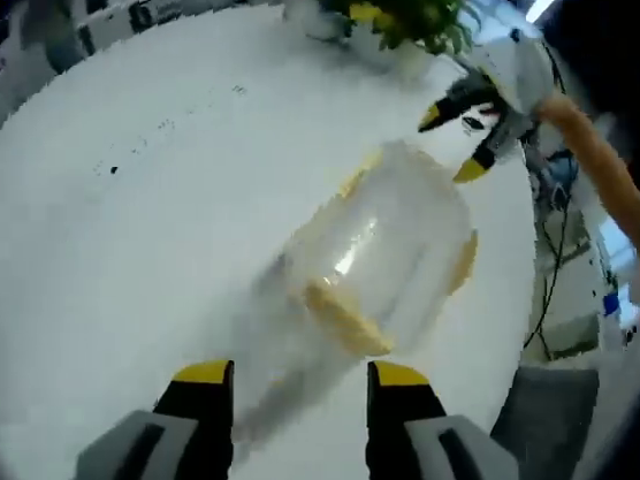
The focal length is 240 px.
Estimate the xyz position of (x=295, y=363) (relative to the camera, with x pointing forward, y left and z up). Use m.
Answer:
(0.176, 0.019, -0.098)

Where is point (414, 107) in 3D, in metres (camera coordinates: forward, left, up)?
(0.423, -0.201, 0.274)

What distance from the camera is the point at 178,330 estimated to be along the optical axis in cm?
15.7

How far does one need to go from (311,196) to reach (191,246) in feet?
0.417

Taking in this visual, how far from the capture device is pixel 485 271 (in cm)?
28.9

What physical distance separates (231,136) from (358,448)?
35.2 centimetres

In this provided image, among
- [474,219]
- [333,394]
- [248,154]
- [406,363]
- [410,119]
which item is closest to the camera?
[333,394]

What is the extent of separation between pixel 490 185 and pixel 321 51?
0.473 meters

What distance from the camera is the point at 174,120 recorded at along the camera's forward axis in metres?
0.244

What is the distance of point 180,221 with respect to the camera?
195mm

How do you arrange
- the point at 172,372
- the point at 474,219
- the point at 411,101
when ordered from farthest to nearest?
1. the point at 411,101
2. the point at 474,219
3. the point at 172,372

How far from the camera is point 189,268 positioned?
181mm

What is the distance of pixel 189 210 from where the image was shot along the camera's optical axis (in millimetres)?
202

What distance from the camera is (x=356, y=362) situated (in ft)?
0.625

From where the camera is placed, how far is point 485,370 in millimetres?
226

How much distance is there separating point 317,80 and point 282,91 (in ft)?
0.284

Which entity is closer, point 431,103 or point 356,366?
point 356,366

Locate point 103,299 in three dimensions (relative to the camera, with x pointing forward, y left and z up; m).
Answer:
(0.142, 0.186, -0.050)

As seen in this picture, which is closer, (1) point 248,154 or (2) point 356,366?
(2) point 356,366

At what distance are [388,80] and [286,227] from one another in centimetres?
46.5

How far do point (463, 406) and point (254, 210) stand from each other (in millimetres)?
324

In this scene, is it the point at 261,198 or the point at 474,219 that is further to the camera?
the point at 474,219

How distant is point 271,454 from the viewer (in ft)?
0.444
